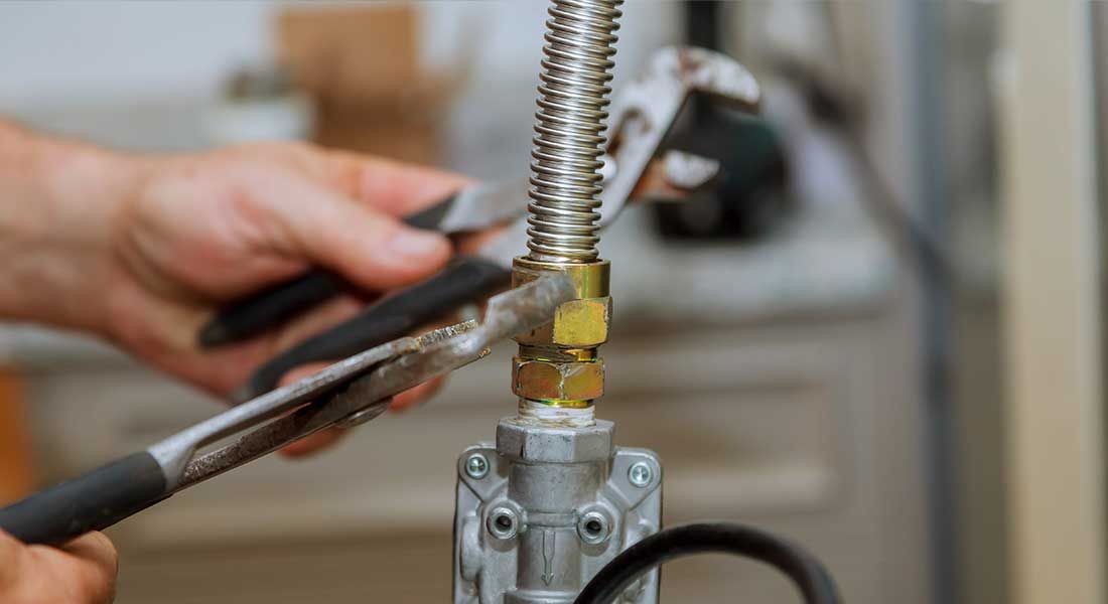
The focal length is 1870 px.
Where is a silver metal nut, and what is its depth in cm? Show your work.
Position in the image: (554, 442)
Endpoints: (497, 440), (610, 445)
Apparent span = √((610 - 497)² + (445 - 440)²) = 113 px
Actual span ≈ 3.6 cm
Distance from the camera = focal length × actual span / apparent span = 1870 × 3.6 / 113 = 59.6 cm
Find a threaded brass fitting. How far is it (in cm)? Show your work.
Position in the image: (565, 338)
Endpoints: (553, 406), (577, 264)
Apparent span = √((577 - 553)² + (406 - 264)²) = 144 px
Actual span ≈ 4.7 cm
Distance from the camera = focal length × actual span / apparent span = 1870 × 4.7 / 144 = 61.0 cm
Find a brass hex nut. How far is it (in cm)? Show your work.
Position in the image: (557, 380)
Endpoints: (512, 378), (602, 381)
Apparent span = √((602 - 512)² + (381 - 378)²) = 90 px
Actual span ≈ 2.9 cm
Distance from the camera = focal length × actual span / apparent span = 1870 × 2.9 / 90 = 60.3 cm
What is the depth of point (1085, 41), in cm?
85.9
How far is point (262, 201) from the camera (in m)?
0.91
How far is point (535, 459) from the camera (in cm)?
58.9
